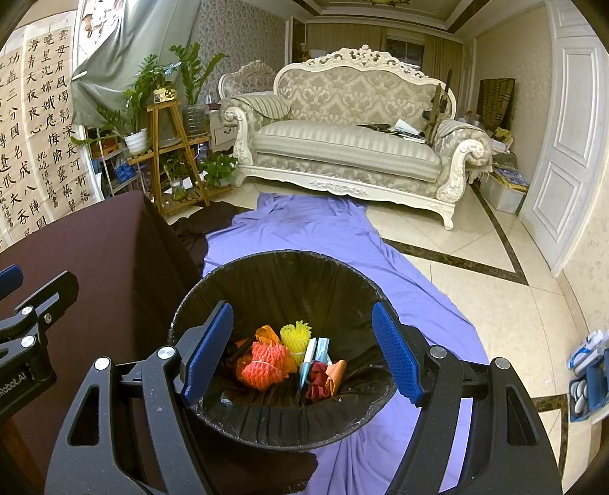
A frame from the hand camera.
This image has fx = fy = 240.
Operator: How much larger is the depth of the spot at pixel x=398, y=197 than that of the spot at pixel x=383, y=403?
Robot: 4.0 ft.
Operator: How far does the spot at pixel x=295, y=304 lie from the point of view of this shot?
Robot: 1.3 ft.
Operator: Need the closer of the spot at pixel x=324, y=40 and the spot at pixel x=386, y=130 to the camera.
Robot: The spot at pixel x=386, y=130.
